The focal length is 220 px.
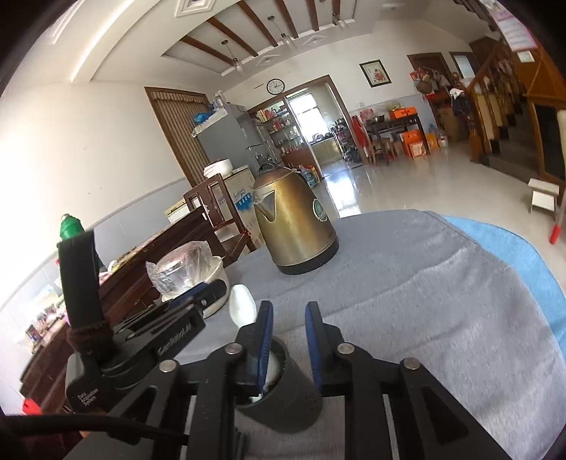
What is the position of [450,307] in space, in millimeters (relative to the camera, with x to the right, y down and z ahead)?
(211, 74, 214)

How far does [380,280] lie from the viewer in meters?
0.329

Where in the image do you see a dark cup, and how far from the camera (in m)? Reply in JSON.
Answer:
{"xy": [283, 393], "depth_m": 0.146}

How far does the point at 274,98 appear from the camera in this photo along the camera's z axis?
11.892ft

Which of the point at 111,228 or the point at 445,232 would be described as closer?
the point at 445,232

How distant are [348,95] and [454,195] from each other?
3.116 m

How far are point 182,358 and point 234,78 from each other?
4.540 meters

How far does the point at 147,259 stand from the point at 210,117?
262.0 centimetres

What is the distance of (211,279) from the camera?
1.445 ft

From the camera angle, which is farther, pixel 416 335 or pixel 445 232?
pixel 445 232

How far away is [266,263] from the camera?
579 millimetres

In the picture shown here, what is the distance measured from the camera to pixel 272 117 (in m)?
3.925

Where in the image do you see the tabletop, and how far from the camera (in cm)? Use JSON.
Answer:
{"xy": [425, 301], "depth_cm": 24.7}

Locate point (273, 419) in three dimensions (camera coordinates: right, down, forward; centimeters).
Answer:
(-1.1, 15.3, 15.2)

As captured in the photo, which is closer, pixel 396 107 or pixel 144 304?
pixel 144 304

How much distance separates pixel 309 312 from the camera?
4.51 inches

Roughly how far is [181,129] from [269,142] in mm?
1644

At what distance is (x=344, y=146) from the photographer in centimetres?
418.1

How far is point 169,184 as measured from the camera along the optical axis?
2020 millimetres
